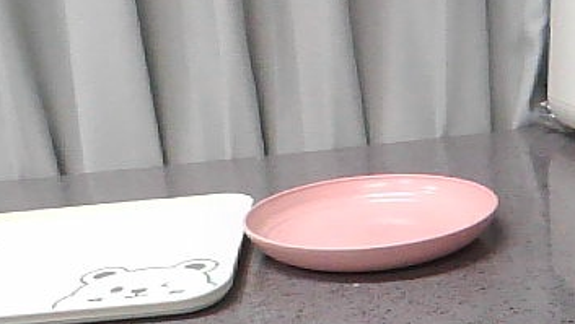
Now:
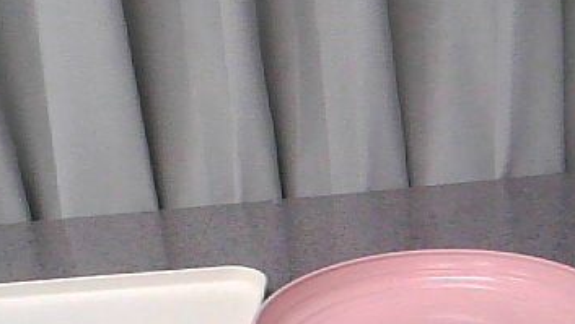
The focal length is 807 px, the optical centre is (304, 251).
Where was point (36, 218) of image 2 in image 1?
[64, 173]
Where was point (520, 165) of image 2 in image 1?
[455, 126]
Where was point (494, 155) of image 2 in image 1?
[435, 119]
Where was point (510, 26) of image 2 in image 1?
[444, 15]
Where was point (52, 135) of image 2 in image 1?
[77, 105]
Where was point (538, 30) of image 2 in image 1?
[466, 17]
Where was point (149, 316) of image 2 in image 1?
[166, 226]
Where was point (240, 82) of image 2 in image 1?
[229, 60]
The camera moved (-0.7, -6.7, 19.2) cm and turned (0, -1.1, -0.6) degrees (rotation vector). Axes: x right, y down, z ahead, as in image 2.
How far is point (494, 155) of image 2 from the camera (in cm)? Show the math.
Match in image 1: (435, 119)
Lens distortion: small
With the camera's turn undone = (435, 119) rotated by (0, 1.1, 0.6) degrees = (452, 120)
Disparity in x = 452 - 494 = -42 px
Pixels from centre = 452 - 304 = 148 px
Depth = (focal length * move right - pixels from centre * move ahead) / disparity = (807 * (-0.7) - 148 * 19.2) / (-42) = (-564.9 - 2841.6) / (-42) = -3406.5 / (-42) = 81.1 cm
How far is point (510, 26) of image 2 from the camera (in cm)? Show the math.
Match in image 1: (444, 15)
Lens distortion: small
With the camera's turn undone = (444, 15) rotated by (0, 1.1, 0.6) degrees = (462, 16)
Disparity in x = 462 - 510 = -48 px
Pixels from centre = 462 - 304 = 158 px
Depth = (focal length * move right - pixels from centre * move ahead) / disparity = (807 * (-0.7) - 158 * 19.2) / (-48) = (-564.9 - 3033.6) / (-48) = -3598.5 / (-48) = 75.0 cm
